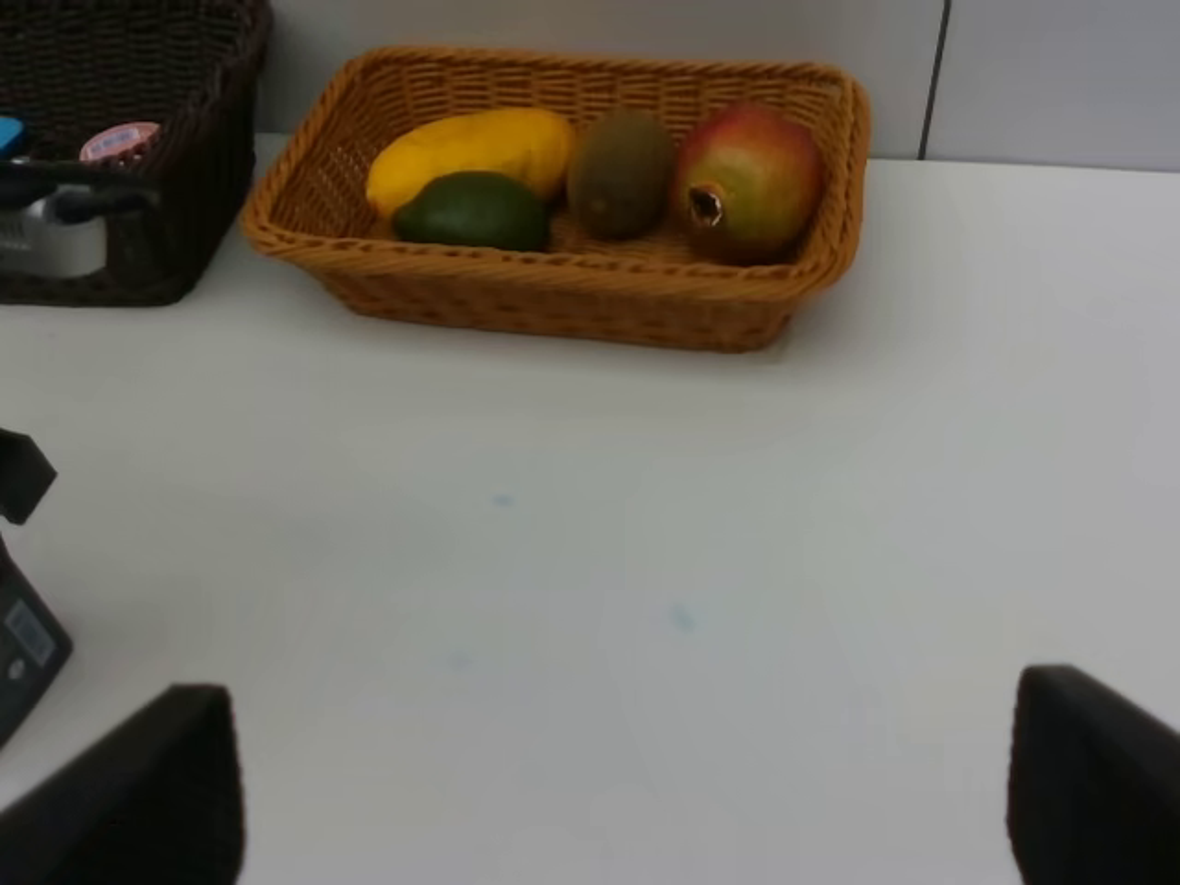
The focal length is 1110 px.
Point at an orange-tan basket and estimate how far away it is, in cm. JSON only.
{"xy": [554, 305], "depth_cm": 54.6}
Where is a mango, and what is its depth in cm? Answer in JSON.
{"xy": [471, 144], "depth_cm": 60.8}
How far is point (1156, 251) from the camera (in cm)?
58.4
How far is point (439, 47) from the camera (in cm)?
65.4
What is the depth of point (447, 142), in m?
0.607
